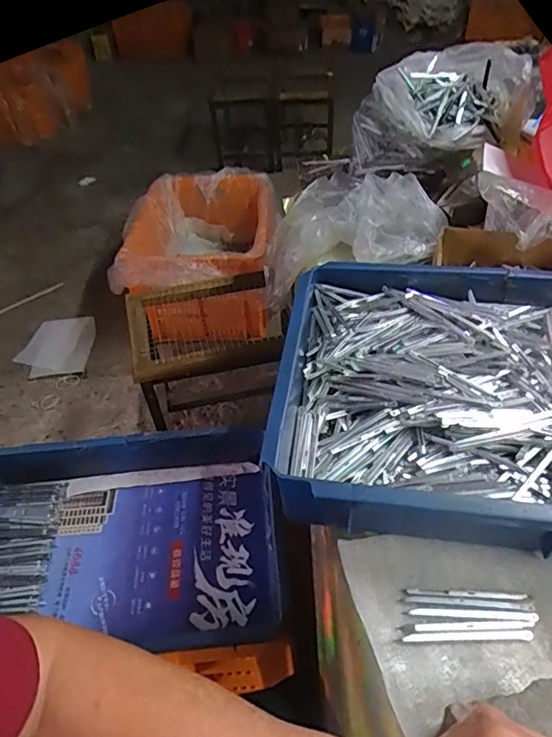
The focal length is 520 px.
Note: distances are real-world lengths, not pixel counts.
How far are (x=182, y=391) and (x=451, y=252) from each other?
74.7 centimetres

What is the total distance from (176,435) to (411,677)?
461 millimetres

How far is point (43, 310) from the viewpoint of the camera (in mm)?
1443

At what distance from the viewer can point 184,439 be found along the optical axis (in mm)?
730

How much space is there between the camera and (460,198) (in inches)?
27.78

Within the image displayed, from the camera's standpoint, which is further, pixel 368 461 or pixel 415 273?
pixel 415 273

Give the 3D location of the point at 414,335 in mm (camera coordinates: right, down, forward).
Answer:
(133, -32, 497)

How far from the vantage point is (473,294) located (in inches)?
20.70

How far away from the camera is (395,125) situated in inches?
26.62

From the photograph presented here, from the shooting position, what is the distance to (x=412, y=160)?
0.73m

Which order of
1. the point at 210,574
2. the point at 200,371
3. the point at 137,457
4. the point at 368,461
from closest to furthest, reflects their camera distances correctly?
the point at 368,461
the point at 210,574
the point at 137,457
the point at 200,371

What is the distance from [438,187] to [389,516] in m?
0.55

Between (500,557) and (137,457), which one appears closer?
(500,557)

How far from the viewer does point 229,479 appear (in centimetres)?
75.5

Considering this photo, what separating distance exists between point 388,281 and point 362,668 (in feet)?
1.16

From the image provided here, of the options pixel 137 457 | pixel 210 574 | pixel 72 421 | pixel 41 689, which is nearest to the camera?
pixel 41 689

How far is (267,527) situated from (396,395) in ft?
1.04

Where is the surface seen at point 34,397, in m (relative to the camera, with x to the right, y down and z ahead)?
(-0.561, 0.067, 1.202)

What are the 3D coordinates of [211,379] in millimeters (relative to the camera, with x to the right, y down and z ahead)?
(-151, 25, 1207)

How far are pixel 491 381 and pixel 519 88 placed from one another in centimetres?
42.7

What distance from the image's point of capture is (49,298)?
140.5 centimetres

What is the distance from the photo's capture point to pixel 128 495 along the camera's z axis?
2.439 feet

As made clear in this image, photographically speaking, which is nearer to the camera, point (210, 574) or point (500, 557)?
point (500, 557)
